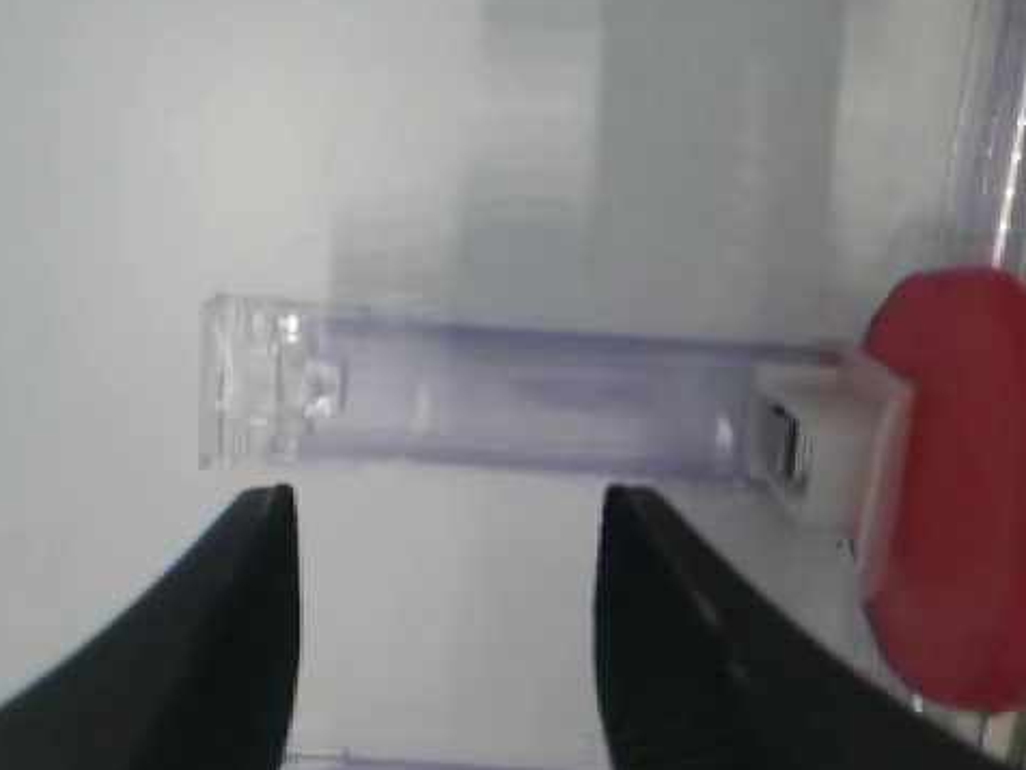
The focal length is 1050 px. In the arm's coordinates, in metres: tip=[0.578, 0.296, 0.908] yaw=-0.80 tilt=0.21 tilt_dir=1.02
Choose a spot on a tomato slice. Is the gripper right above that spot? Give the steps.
Tomato slice: pixel (968, 486)
Going straight down, the gripper lands at: (468, 313)
Error right in the picture: about 0.086 m
Error up in the picture: about -0.016 m
Picture right, in the arm's axes = (cos(yaw), sin(yaw)) = (cos(-0.80), sin(-0.80)) = (0.697, -0.717)
Picture up, in the arm's axes = (-sin(yaw), cos(yaw)) = (0.717, 0.697)
Move = error right * picture right + error up * picture up = 0.086 * (0.697, -0.717) + (-0.016) * (0.717, 0.697) = (0.048, -0.073) m
Goal = tip + move = (0.578, 0.296) + (0.048, -0.073) = (0.626, 0.223) m
Distance to move = sqrt(0.048^2 + (-0.073)^2) = 0.087 m
Lined up (within 0.02 m)? 0.087 >= 0.02, so no
